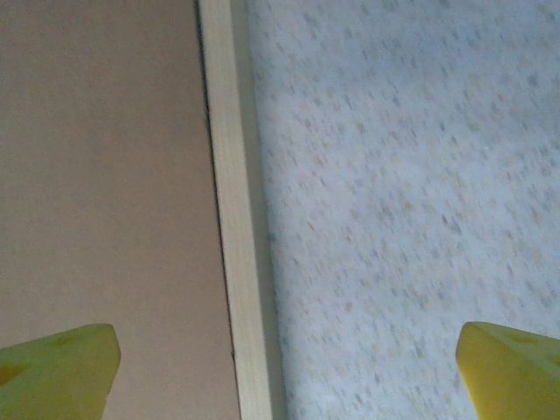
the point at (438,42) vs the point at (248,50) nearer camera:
the point at (438,42)
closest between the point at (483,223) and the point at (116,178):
the point at (483,223)
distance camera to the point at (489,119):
17.0 centimeters
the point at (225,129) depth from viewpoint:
19.5 centimeters
